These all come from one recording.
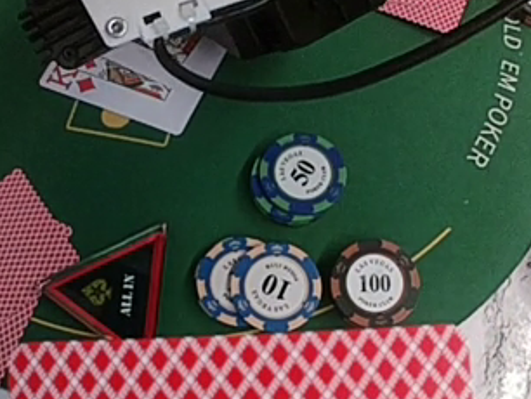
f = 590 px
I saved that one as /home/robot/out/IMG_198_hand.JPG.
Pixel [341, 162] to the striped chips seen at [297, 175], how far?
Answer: About 2.2 centimetres apart.
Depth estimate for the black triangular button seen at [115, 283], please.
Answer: The camera is 26.1 centimetres from the black triangular button seen at [115, 283].
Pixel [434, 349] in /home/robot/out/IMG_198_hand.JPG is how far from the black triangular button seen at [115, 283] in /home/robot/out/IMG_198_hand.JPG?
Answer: Around 21.1 centimetres.
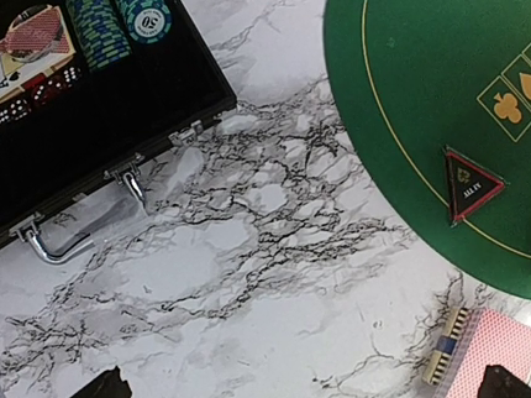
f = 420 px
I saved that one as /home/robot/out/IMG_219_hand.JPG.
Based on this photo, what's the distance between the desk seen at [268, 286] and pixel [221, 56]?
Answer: They're about 20.0 centimetres apart.
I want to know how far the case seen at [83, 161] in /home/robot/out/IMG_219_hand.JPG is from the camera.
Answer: Roughly 31.6 centimetres.
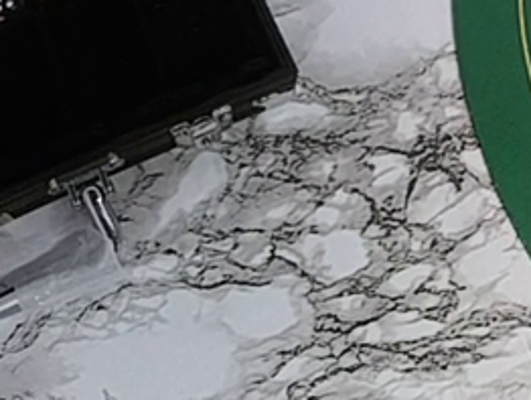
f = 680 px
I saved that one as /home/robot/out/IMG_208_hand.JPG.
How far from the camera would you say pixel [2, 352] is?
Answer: 29.4 centimetres or so.
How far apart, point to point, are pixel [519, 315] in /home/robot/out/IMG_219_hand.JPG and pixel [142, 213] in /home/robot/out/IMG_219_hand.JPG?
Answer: Just about 32.7 centimetres.
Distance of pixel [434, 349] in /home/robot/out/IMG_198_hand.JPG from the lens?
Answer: Maybe 7.2 centimetres.
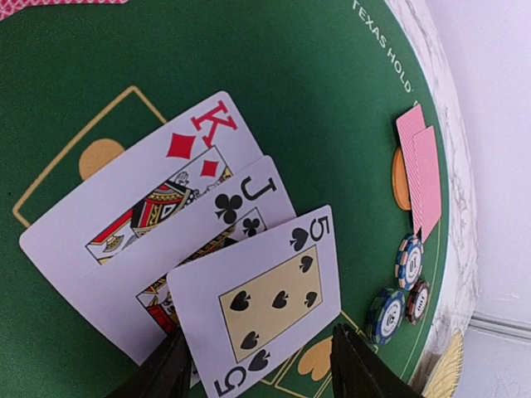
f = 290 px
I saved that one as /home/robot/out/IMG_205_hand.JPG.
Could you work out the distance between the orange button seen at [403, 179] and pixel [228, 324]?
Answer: 14.9 centimetres or so.
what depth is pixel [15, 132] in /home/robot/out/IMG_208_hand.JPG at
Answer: The depth is 30.2 centimetres.
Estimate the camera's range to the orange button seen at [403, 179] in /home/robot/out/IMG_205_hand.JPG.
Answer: Close to 18.0 centimetres.
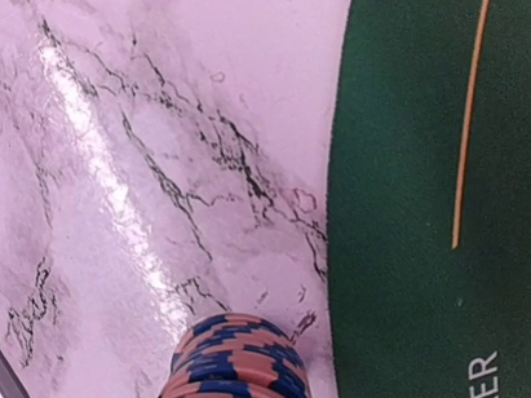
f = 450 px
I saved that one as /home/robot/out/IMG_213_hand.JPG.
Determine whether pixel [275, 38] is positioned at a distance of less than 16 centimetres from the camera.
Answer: Yes.
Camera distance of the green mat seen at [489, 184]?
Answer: Around 11.7 centimetres.
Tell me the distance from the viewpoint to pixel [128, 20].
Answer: I'd estimate 11.5 centimetres.
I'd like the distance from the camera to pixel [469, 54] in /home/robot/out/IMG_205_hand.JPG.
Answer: Its depth is about 26.7 centimetres.
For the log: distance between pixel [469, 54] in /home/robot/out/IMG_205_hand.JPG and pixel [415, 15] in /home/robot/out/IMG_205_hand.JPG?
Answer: Around 11.9 centimetres, point to point.
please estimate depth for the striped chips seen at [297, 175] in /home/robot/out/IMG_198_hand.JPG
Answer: Its depth is about 26.9 centimetres.
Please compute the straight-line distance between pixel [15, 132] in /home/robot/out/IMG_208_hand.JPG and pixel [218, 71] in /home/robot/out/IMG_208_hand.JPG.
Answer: They're about 9.8 centimetres apart.
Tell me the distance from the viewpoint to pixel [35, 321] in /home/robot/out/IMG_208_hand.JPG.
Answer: Maybe 29.7 centimetres.
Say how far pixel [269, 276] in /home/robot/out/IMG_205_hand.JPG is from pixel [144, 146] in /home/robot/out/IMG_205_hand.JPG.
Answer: Somewhere around 6.7 centimetres.
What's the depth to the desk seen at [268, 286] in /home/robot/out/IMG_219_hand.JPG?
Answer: Roughly 31.2 centimetres.
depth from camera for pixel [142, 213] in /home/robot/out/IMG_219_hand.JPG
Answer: Its depth is about 31.9 centimetres.
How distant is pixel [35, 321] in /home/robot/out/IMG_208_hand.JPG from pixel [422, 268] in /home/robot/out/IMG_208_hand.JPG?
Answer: About 17.7 centimetres apart.
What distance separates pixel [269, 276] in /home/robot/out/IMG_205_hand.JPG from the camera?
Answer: Around 11.0 centimetres.
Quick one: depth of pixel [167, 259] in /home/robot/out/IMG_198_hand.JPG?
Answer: Maybe 27.0 centimetres.
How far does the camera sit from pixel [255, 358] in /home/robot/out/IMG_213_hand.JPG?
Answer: Pixel [255, 358] in /home/robot/out/IMG_213_hand.JPG sits about 9.8 centimetres away.
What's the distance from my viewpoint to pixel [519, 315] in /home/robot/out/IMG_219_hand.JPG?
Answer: It's 30.4 centimetres away.
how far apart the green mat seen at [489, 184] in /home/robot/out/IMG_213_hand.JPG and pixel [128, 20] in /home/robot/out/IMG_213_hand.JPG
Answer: I'd say 11.2 centimetres.
